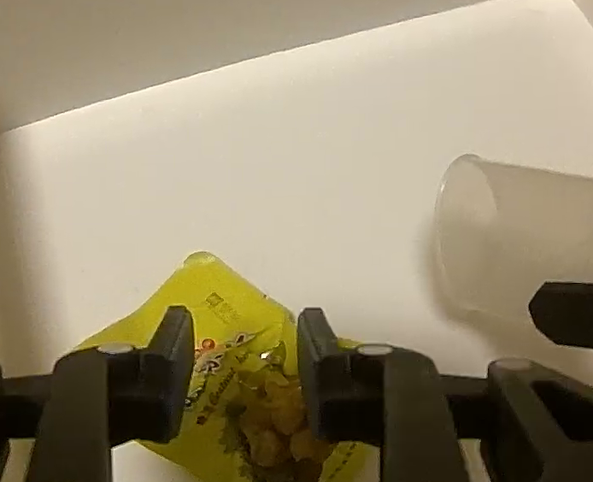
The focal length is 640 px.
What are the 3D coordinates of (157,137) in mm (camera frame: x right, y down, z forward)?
(-63, -47, 282)

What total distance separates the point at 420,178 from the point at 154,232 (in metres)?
0.120

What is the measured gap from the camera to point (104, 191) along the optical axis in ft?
0.885

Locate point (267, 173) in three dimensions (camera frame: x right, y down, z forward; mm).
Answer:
(-13, -29, 278)

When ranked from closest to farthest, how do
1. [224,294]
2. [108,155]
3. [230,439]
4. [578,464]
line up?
[578,464], [230,439], [224,294], [108,155]

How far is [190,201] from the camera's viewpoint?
0.887ft

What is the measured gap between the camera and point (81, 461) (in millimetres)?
70

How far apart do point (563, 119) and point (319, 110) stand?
12.7cm

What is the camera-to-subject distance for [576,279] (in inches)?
6.45

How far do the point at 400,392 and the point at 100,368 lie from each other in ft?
0.149

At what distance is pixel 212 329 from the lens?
24.0 cm

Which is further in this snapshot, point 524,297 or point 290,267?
point 290,267

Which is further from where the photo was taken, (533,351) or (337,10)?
(337,10)

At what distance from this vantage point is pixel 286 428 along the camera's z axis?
214 millimetres

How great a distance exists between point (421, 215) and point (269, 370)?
9.9 cm

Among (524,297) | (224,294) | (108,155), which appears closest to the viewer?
(524,297)

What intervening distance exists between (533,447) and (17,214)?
0.803 feet

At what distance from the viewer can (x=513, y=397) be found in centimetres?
8.8

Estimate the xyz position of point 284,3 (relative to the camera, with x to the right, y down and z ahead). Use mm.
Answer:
(-4, -106, 271)

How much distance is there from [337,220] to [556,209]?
116 millimetres

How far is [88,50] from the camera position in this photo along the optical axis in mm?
252

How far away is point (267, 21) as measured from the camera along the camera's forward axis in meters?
0.278

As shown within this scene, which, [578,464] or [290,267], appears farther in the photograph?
[290,267]
